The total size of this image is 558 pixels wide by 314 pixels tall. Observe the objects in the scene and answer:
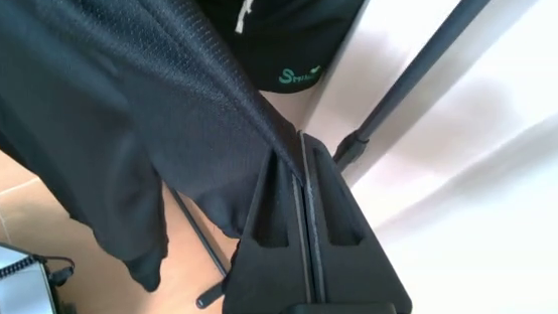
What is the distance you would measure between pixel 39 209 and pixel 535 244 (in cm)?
130.9

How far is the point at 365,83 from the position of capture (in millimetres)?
683

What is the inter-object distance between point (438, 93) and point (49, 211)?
1168 millimetres

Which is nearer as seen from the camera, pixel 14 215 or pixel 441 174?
pixel 441 174

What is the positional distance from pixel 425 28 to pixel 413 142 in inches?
8.87

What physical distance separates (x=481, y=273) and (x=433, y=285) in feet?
0.564

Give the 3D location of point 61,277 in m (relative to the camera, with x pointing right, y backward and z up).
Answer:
(-0.536, -0.778, -0.297)

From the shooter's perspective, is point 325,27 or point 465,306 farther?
point 465,306

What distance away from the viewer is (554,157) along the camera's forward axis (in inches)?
19.36

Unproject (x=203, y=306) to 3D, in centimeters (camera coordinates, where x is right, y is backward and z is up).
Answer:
(-23.8, -101.9, -47.4)

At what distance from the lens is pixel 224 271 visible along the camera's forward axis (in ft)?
3.604

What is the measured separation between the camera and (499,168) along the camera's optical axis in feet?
1.856

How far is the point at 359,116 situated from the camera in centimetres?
73.7

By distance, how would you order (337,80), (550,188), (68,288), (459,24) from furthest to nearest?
1. (68,288)
2. (337,80)
3. (550,188)
4. (459,24)

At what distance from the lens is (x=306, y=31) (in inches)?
23.62

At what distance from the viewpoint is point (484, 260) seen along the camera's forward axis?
2.209 ft

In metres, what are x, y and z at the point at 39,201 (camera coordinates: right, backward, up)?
(-0.790, -1.040, -0.148)

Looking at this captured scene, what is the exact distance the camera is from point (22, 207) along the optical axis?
1.017 m

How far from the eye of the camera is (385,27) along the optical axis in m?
0.581

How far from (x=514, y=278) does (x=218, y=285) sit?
805 millimetres

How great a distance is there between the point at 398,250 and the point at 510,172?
405mm

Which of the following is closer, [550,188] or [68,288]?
[550,188]

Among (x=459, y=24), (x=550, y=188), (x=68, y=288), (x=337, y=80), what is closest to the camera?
(x=459, y=24)
